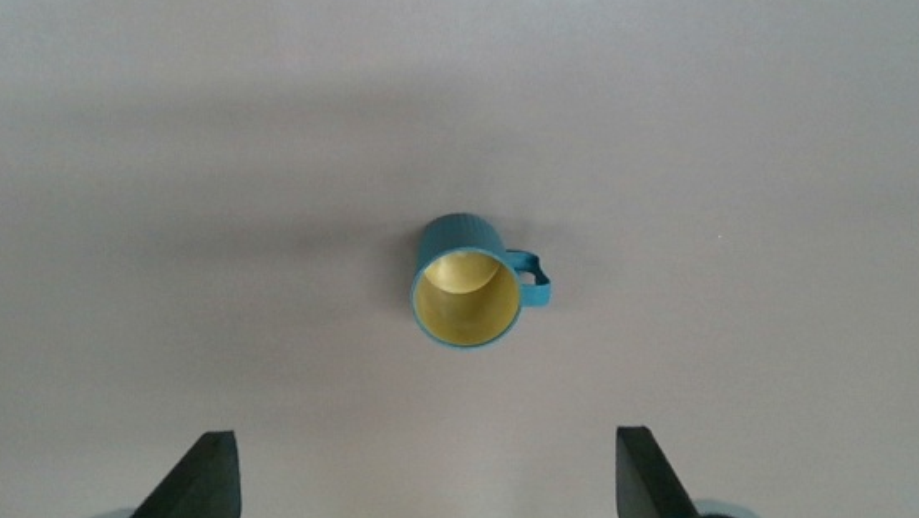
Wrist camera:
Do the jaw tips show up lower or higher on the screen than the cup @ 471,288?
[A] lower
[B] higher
[A] lower
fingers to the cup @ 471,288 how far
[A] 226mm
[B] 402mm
[B] 402mm
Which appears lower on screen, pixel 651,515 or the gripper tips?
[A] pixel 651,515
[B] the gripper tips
[A] pixel 651,515
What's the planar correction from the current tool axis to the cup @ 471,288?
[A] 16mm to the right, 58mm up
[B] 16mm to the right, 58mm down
[B] 16mm to the right, 58mm down
